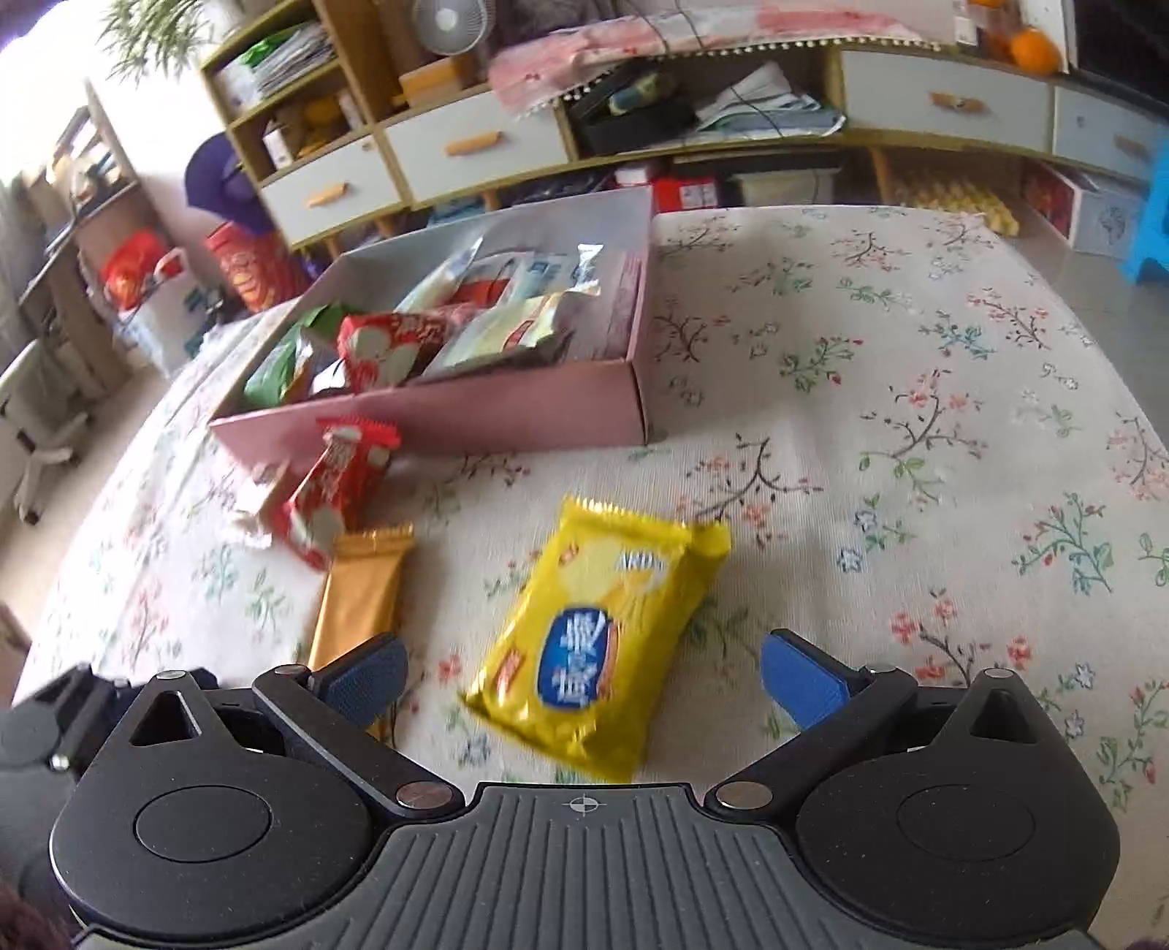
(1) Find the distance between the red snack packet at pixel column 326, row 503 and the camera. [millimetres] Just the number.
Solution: 222
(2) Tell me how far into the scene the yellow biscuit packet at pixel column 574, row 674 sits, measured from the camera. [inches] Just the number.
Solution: 5.9
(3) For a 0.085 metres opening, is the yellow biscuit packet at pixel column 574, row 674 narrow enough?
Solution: yes
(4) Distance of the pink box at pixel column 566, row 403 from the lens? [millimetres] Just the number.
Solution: 213
